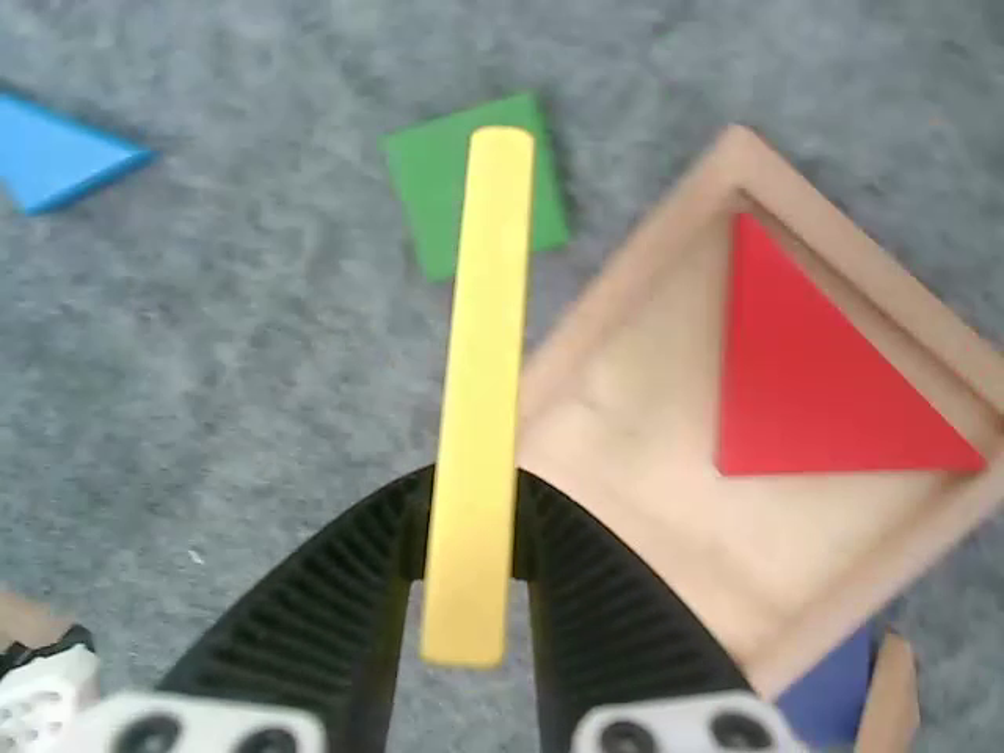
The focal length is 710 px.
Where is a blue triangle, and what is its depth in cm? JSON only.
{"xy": [63, 157], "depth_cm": 17.4}
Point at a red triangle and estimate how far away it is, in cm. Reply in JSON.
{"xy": [832, 394], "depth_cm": 19.0}
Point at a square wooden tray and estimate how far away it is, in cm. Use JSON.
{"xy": [628, 394], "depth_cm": 19.6}
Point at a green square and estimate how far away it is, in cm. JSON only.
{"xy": [432, 189], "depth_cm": 17.4}
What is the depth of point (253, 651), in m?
0.085
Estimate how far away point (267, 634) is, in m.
0.088
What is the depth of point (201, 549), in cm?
21.8
